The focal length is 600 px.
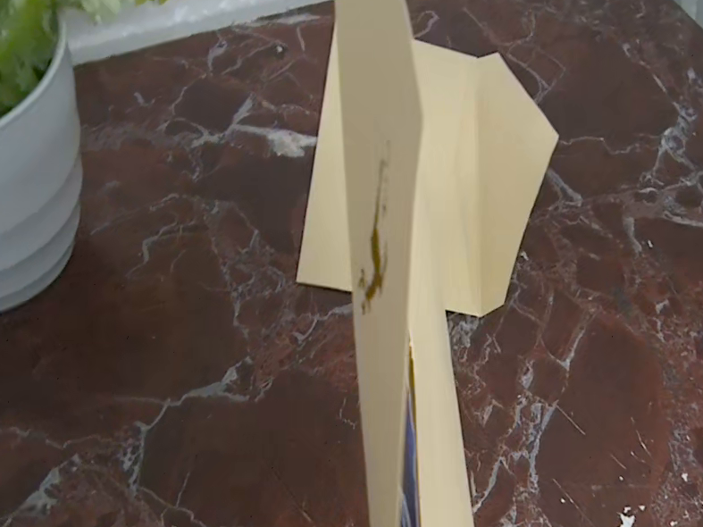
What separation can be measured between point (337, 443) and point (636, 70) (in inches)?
16.39

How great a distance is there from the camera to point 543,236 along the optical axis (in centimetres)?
40.3

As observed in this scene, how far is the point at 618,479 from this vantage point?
0.313 metres

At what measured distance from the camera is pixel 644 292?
393mm

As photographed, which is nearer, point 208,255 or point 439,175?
point 208,255

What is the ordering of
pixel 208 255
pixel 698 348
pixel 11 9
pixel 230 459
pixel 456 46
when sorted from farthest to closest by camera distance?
pixel 456 46 → pixel 698 348 → pixel 208 255 → pixel 230 459 → pixel 11 9

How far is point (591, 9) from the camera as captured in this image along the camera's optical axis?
56.2 centimetres

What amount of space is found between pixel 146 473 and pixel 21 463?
0.052m

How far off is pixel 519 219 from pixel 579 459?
0.139m

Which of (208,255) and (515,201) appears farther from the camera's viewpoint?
(515,201)

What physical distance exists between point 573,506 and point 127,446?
22.8 centimetres

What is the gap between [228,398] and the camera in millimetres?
301

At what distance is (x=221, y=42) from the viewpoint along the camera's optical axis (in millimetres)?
442

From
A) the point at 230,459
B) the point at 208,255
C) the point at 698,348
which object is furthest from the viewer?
the point at 698,348

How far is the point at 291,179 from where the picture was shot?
0.388 meters

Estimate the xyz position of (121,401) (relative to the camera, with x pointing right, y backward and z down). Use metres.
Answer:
(-0.109, -0.292, 0.064)

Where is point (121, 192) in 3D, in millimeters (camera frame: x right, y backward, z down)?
(-127, -359, -34)

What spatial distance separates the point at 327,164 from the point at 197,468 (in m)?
0.196

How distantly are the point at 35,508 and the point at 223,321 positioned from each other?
118 mm

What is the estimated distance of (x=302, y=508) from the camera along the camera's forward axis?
0.277 meters

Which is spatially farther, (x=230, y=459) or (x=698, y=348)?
(x=698, y=348)

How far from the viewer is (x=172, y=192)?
0.365m

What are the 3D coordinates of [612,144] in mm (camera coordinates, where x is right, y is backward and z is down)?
(203, -469, -84)
